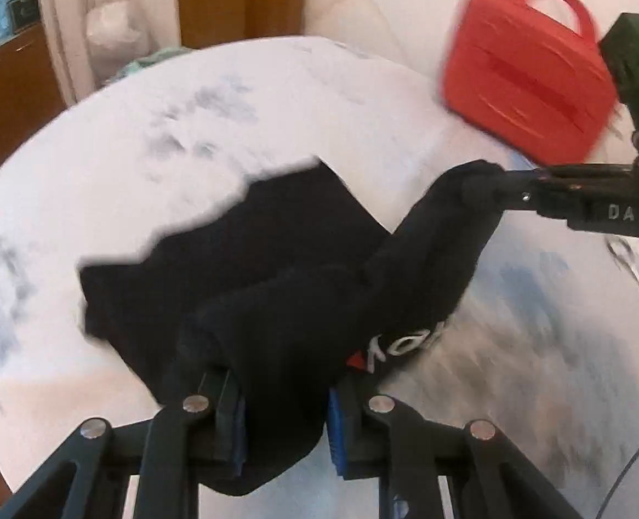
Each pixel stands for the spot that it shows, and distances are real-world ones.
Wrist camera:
**How far is it from the spot at pixel (267, 399) over to the spot at pixel (189, 184)? No need to be exact. Say it as you would aloud.**
three hundred millimetres

**Is it the spot at pixel (267, 399) or the spot at pixel (13, 126) that's farther from the camera?**
the spot at pixel (13, 126)

**Please compare the spot at pixel (95, 66) and the spot at pixel (186, 118) and say which is nearer to the camera.**
the spot at pixel (186, 118)

**Say whether the spot at pixel (189, 184) sits closer to the lens than the spot at pixel (35, 426) does. True or false?**
false

**I'd like the distance from the camera to the spot at pixel (52, 96). No need to be exact. Say it as you would aloud.**
nine hundred fifty-six millimetres

